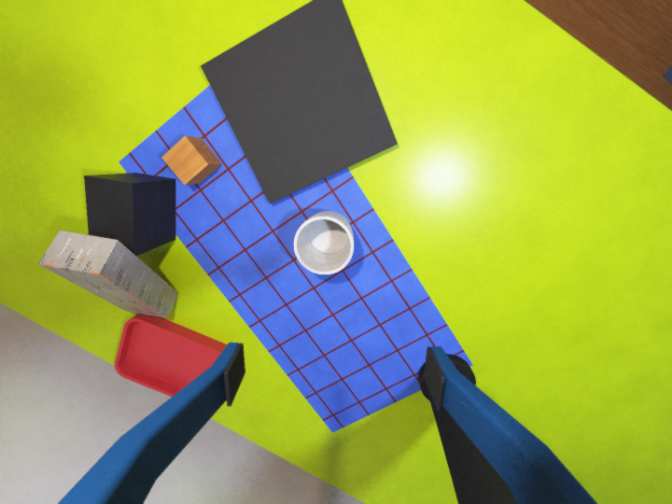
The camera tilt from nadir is 16°.
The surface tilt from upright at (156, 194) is 0°.
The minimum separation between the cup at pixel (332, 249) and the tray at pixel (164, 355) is 9.2 inches.
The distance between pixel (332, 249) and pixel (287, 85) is 9.2 inches.
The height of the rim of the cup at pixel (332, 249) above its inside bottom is 3.0 inches.
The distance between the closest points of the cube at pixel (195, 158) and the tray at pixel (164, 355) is 9.8 inches.
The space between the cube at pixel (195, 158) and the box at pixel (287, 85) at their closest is 1.7 inches.
